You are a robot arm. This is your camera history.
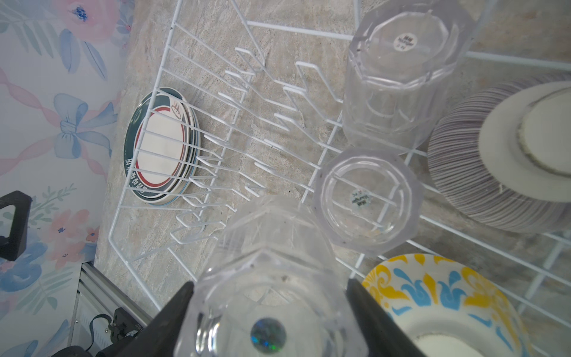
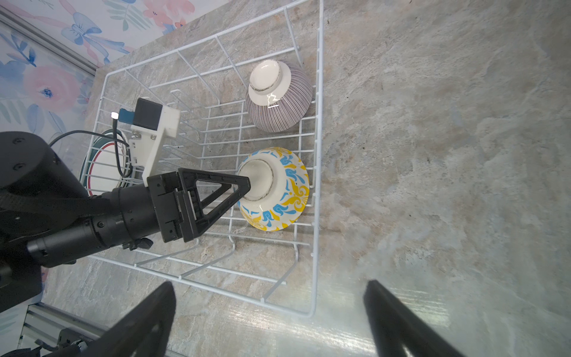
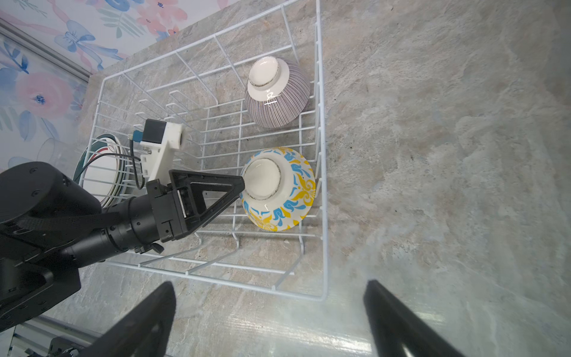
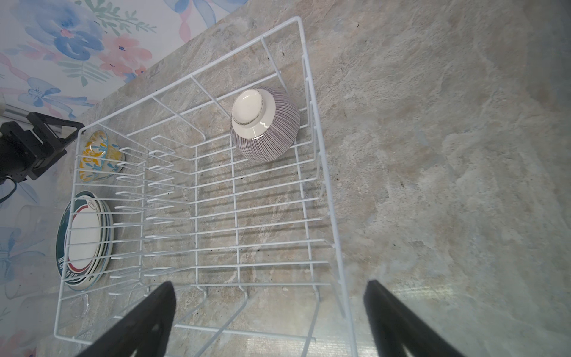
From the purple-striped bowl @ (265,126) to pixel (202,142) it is 191 mm.
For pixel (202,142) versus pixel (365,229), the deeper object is pixel (202,142).
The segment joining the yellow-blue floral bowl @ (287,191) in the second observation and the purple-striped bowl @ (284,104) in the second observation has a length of 119 mm.
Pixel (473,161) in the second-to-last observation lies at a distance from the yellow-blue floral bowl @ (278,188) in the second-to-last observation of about 240 mm.
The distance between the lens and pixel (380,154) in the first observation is 130 mm.
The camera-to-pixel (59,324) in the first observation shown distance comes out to 532 mm.
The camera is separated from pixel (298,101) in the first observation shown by 282 mm.
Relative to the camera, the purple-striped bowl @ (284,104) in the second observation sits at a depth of 283 mm.
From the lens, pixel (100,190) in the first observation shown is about 563 mm away.
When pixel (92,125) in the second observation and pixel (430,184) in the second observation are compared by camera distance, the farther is pixel (92,125) in the second observation.
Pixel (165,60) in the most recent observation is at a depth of 508 mm.
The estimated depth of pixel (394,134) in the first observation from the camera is 165 mm.
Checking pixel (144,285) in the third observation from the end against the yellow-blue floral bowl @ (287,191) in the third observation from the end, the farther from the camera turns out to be pixel (144,285) in the third observation from the end.
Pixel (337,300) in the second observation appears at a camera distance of 266 mm.
